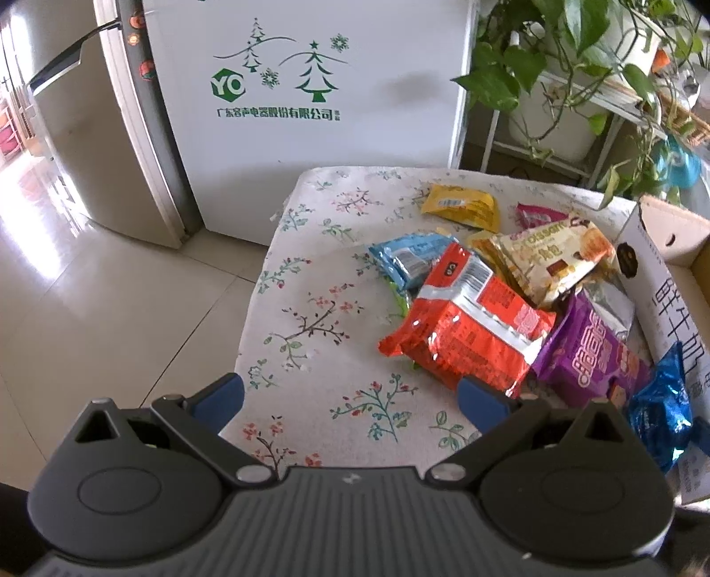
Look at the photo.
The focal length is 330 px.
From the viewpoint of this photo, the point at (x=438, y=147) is 38.2 cm away.
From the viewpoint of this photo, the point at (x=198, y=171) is 57.3 cm away.
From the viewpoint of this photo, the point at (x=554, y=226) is 23.6 cm away.
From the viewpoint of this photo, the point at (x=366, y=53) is 31.3 cm away.
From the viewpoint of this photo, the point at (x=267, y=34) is 32.3 cm away.
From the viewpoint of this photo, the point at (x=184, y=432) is 7.1 cm away.
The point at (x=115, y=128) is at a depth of 45.2 cm.
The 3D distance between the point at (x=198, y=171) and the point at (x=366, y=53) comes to 41.4 cm.
